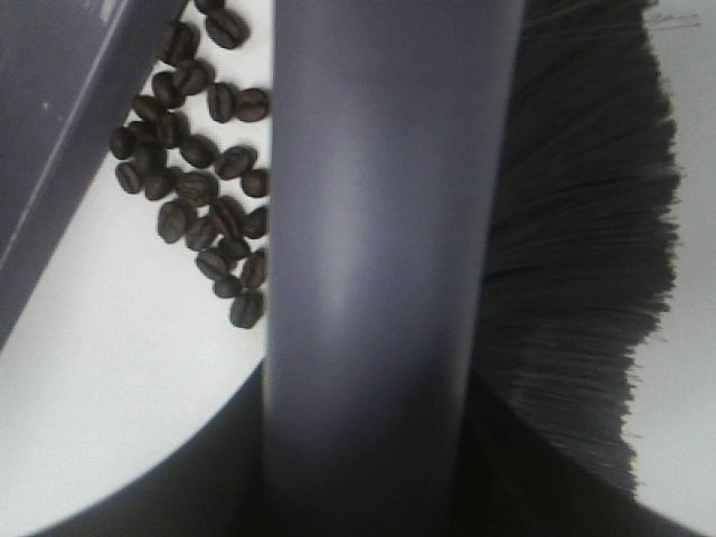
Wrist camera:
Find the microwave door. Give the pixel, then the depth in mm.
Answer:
No microwave door in view, so I can't say.
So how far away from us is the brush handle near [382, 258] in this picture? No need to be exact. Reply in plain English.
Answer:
Looks like 77 mm.
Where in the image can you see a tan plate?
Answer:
I don't see any tan plate in this image.
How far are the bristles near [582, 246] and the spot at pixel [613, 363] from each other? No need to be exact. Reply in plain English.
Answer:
My estimate is 30 mm.
